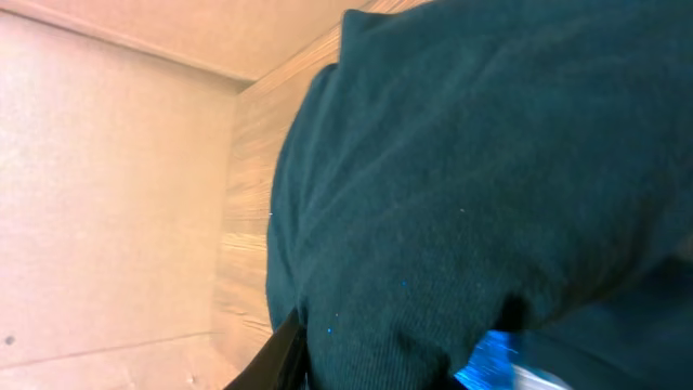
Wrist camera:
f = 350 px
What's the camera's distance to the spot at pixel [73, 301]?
71.1 centimeters

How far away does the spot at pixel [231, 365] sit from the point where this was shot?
77.3 centimeters

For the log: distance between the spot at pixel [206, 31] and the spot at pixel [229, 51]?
7.0 centimeters

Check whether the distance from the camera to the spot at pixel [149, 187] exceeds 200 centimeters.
no

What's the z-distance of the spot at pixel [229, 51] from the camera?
74.2 centimeters

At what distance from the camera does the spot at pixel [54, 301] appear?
69.2 centimeters

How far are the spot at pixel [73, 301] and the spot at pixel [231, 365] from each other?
34.9 centimeters

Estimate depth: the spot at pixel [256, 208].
77.7 centimeters

